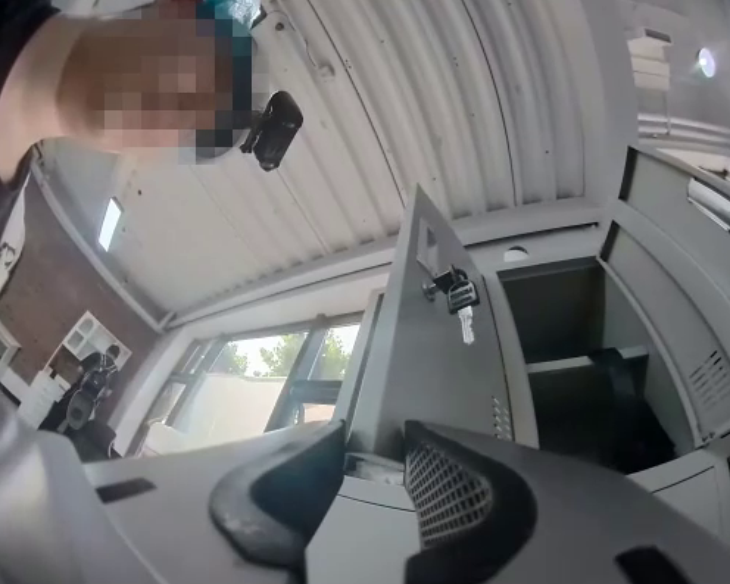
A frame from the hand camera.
Q1. Is the point at (381, 161) further back in the scene than the point at (295, 278)? Yes or no?
A1. no

Q2. Is the point at (270, 206) further back in the scene than the point at (239, 271)? Yes or no?
A2. no

Q3. Is the point at (271, 458) further back in the scene than the point at (255, 408)? Yes or no?
A3. no

